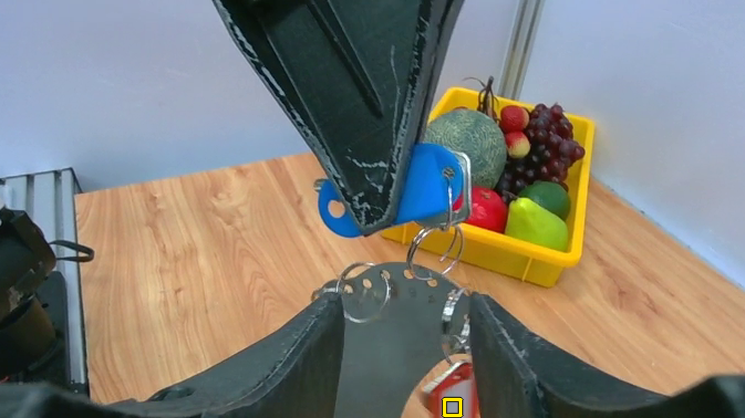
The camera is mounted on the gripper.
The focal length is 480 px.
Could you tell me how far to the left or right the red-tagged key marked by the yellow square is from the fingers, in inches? 0.8 inches to the right.
